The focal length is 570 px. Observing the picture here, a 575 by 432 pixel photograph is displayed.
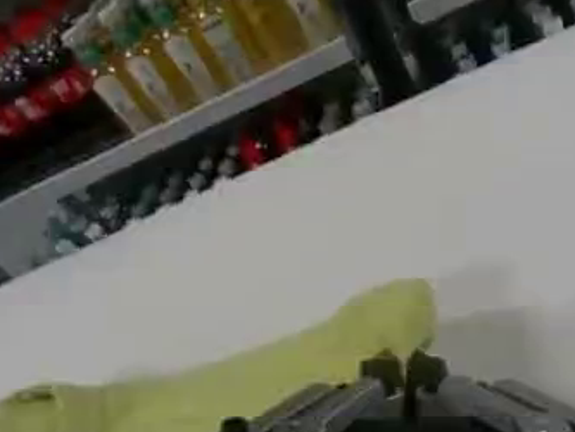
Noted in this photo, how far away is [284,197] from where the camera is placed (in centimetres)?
42.6

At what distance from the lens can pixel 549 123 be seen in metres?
0.321

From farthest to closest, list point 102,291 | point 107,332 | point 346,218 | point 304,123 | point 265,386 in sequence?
1. point 304,123
2. point 102,291
3. point 107,332
4. point 346,218
5. point 265,386

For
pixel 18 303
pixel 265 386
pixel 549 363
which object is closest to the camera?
pixel 549 363

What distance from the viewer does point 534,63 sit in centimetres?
38.9

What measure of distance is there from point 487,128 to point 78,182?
91.4 centimetres

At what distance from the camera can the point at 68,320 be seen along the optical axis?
17.85 inches

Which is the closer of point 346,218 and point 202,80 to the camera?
point 346,218

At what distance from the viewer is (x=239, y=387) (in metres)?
0.287

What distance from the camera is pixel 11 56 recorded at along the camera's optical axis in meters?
1.052

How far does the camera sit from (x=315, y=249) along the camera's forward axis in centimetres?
35.1

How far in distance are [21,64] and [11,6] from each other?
0.320 m

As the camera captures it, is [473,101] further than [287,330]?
Yes

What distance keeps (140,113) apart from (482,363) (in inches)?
36.48

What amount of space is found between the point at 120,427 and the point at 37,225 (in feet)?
3.879

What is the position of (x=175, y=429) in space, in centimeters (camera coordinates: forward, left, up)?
(29.0, 5.4, -10.5)

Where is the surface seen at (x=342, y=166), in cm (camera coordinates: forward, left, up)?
(41.8, -4.1, 3.5)

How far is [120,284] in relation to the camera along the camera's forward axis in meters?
0.455

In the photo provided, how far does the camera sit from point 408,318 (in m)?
0.254

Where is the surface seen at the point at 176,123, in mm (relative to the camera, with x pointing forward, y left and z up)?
(1023, 179, 154)

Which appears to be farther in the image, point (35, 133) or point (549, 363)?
point (35, 133)

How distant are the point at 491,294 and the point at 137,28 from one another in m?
0.891

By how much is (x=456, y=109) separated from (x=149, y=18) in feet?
2.444
